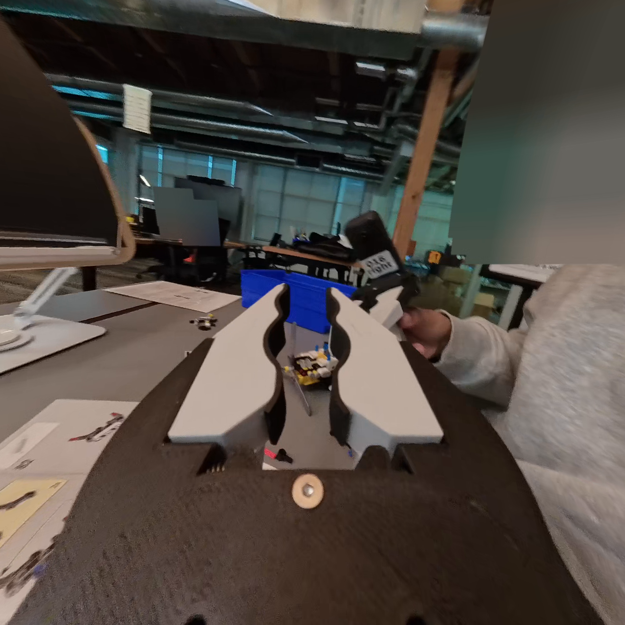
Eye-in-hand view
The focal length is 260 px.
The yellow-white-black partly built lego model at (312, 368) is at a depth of 36 cm.
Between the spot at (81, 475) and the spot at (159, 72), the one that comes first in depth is the spot at (81, 475).
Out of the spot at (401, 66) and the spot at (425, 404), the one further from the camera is the spot at (401, 66).
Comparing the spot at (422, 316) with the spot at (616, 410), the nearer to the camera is the spot at (616, 410).
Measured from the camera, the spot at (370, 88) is 365 cm away.
